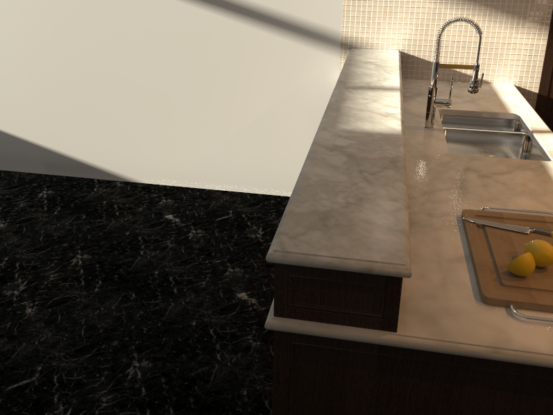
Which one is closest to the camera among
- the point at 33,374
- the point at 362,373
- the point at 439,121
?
the point at 362,373

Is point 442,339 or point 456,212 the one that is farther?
point 456,212

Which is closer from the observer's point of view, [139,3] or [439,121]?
[439,121]

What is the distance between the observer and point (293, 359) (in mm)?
1567

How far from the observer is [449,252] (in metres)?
1.82

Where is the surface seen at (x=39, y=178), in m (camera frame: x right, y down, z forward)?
(-1.85, -0.23, 4.70)

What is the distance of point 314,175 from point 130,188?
2.96 meters

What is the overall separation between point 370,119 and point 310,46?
5.72 feet

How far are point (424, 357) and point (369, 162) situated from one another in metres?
0.71

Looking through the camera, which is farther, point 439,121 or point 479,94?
point 479,94

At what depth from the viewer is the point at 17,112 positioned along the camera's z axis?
4.61m

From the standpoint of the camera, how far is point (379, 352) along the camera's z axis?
1.50 meters

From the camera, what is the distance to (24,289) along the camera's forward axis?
3259 millimetres

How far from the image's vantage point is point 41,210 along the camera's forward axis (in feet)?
13.6

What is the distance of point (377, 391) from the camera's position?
5.13ft

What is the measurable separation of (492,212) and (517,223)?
0.28ft

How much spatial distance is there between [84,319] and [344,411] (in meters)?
1.81

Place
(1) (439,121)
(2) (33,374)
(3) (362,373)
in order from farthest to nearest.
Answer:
1. (1) (439,121)
2. (2) (33,374)
3. (3) (362,373)

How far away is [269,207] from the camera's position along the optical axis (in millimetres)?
4305

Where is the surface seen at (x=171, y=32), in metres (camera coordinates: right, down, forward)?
(-0.72, -1.20, 4.14)

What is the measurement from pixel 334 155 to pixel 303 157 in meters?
2.32

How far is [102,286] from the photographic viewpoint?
10.8 feet

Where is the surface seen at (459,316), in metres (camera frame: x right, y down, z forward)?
(0.44, 0.26, 1.53)
